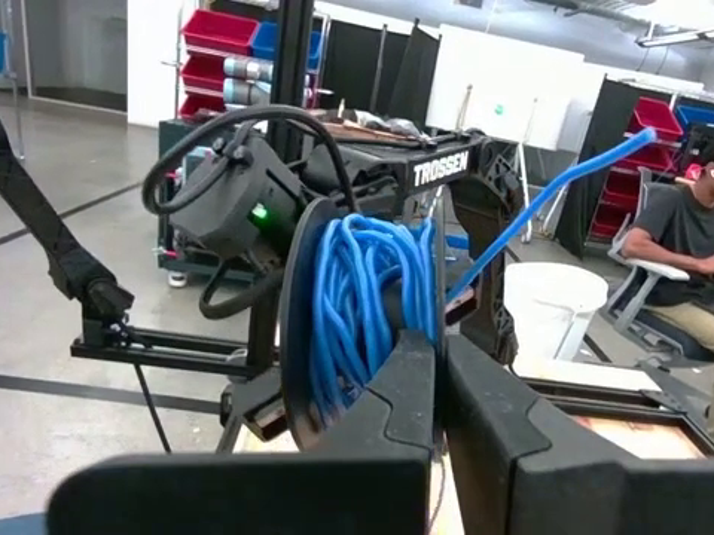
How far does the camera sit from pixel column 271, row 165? 0.321 metres
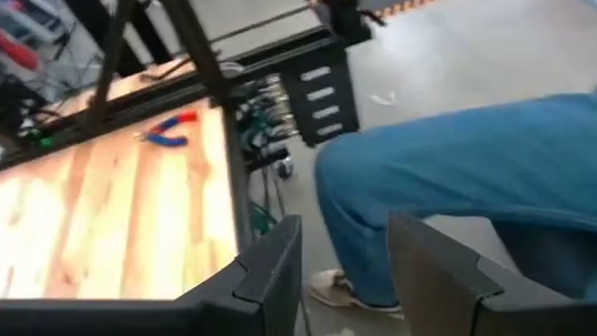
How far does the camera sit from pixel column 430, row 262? 0.075 metres
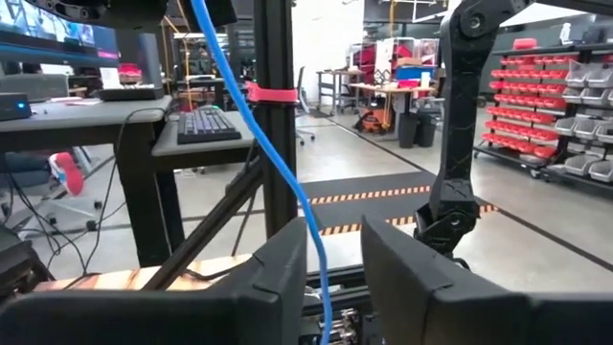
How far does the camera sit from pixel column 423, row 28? 4.744 metres
